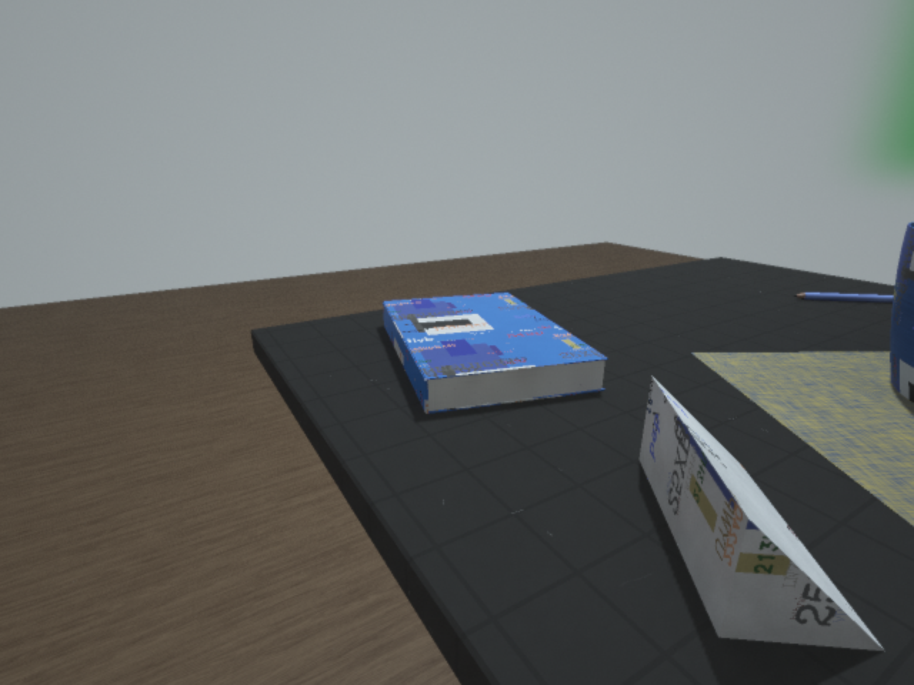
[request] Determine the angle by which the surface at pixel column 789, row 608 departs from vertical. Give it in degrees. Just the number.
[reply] 0
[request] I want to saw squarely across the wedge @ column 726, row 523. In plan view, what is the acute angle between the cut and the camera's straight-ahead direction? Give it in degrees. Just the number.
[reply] 85
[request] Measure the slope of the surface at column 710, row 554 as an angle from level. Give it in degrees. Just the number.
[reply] 90
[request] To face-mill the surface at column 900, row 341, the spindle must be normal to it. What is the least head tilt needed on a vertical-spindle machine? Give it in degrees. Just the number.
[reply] 79
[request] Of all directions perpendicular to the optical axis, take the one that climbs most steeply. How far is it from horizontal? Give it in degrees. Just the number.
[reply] 70
